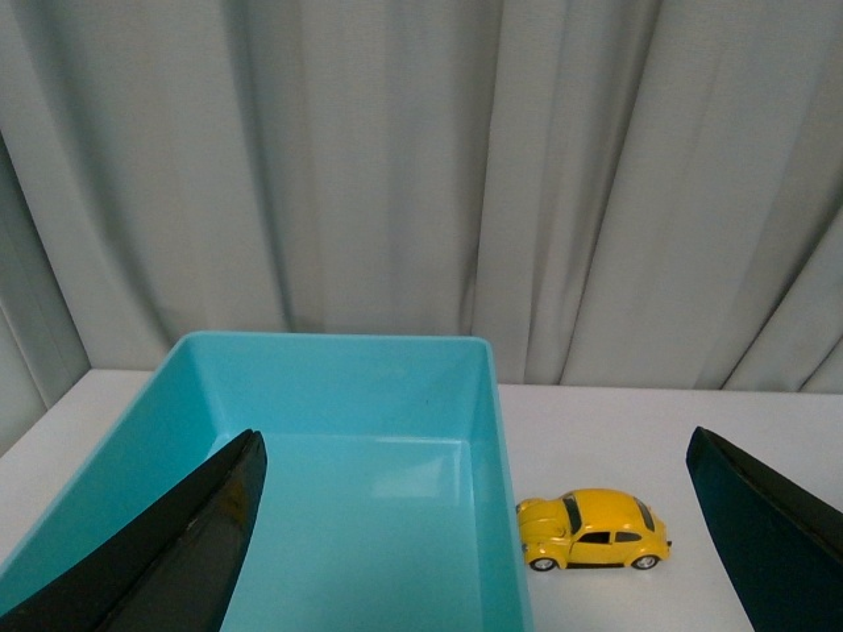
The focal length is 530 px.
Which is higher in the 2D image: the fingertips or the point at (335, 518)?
the fingertips
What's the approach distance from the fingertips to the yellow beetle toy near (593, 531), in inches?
5.8 in
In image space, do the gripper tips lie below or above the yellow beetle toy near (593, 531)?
above
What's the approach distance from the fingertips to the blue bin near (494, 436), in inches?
6.6 in
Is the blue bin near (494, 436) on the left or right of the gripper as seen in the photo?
right
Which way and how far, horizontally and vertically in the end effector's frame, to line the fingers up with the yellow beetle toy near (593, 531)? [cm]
10.2 cm right; 21.4 cm down
